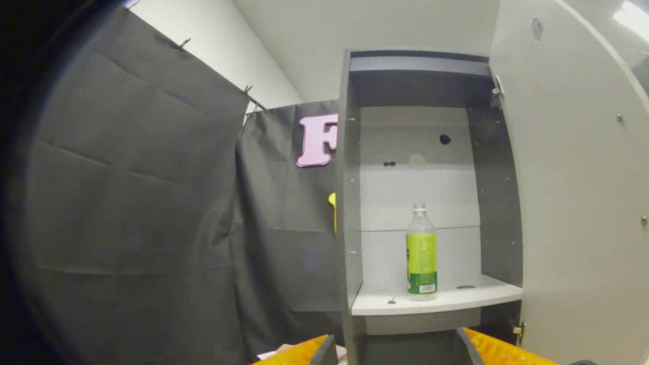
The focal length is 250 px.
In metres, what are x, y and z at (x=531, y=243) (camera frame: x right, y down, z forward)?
(0.394, 0.132, 0.342)

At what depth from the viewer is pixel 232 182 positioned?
1.352m

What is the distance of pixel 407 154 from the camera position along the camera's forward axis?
0.780 meters

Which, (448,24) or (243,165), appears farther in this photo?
(448,24)

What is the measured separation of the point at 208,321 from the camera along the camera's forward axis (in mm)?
887

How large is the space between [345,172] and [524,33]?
1.713ft

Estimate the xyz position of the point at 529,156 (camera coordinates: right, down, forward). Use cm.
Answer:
(39.2, -7.2, 36.3)

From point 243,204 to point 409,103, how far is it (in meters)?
0.988

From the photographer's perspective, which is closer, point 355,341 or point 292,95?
point 355,341

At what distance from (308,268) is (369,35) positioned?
8.603 ft

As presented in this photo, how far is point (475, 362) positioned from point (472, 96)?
825mm

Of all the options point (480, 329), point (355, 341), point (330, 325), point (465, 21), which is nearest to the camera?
point (355, 341)

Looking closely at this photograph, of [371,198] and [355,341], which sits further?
[371,198]

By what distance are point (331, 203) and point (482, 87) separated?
0.892 meters

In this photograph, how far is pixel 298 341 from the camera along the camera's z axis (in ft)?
3.292

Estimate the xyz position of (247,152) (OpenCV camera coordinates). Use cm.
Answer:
(-46.0, -20.5, 142.1)

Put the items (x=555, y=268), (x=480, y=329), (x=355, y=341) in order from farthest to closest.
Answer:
(x=480, y=329) → (x=355, y=341) → (x=555, y=268)

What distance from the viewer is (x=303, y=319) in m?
1.024

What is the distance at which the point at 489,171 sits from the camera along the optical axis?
22.96 inches

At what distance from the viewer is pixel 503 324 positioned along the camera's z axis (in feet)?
1.319

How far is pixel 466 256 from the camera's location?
65.4 cm

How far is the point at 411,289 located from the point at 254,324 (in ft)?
3.240

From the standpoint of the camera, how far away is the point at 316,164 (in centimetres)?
136.3
